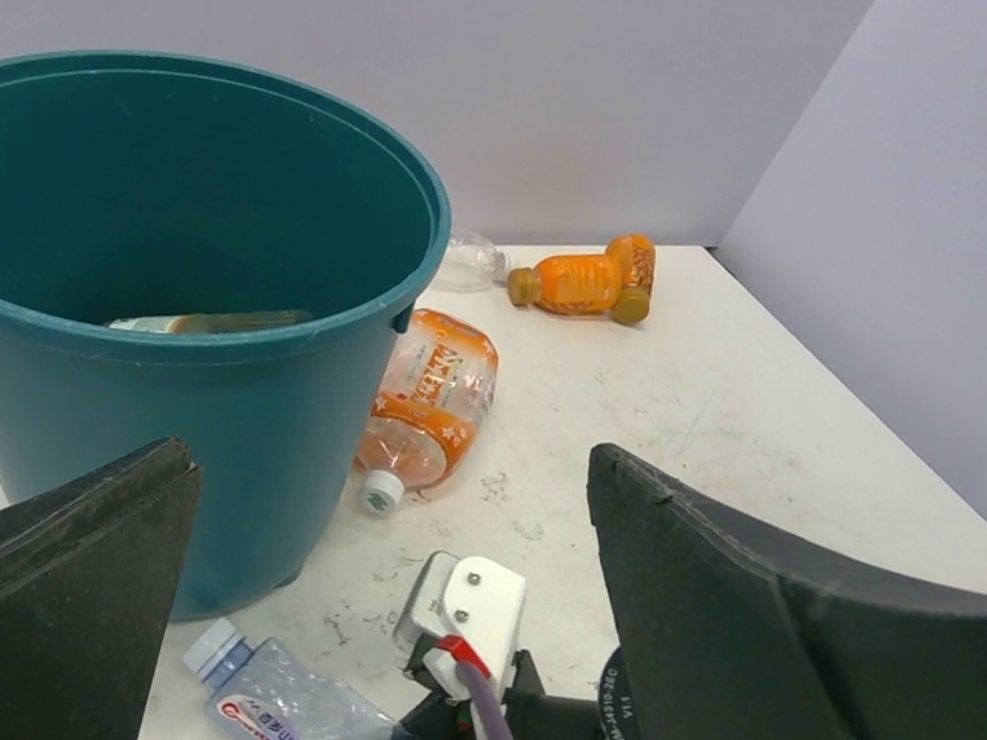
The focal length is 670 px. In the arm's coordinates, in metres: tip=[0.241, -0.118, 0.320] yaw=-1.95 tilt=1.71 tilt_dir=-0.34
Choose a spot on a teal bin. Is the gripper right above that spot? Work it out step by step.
Teal bin: at (90, 188)
Where the gripper would land: below the image
Error right in the image ≈ -0.166 m
Error up in the image ≈ 0.261 m
Image right, in the arm's axes = (cos(yaw), sin(yaw)) = (cos(-1.95), sin(-1.95)) = (-0.370, -0.929)
Image up, in the arm's axes = (-sin(yaw), cos(yaw)) = (0.929, -0.370)
Move = error right × image right + error up × image up = -0.166 × (-0.370, -0.929) + 0.261 × (0.929, -0.370) = (0.304, 0.058) m
Goal = tip + move = (0.241, -0.118) + (0.304, 0.058) = (0.545, -0.060) m
Distance to move = √(0.304² + 0.058²) = 0.309 m
Lined up (within 0.02 m)? 0.309 ≥ 0.02, so no
